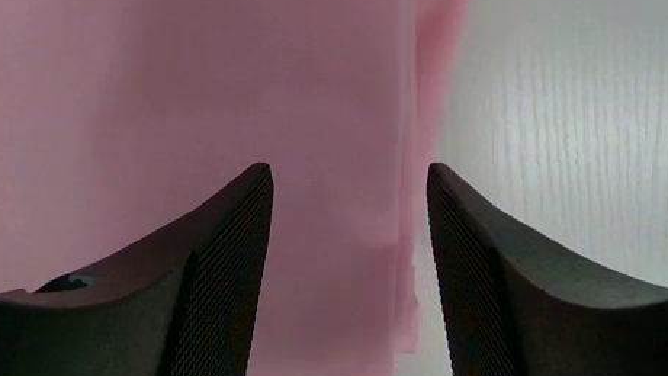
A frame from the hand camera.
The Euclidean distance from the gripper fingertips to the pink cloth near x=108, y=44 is 9.7 centimeters.
